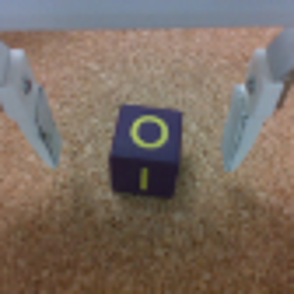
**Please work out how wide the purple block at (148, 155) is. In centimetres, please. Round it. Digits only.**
3

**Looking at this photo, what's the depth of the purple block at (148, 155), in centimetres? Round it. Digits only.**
18

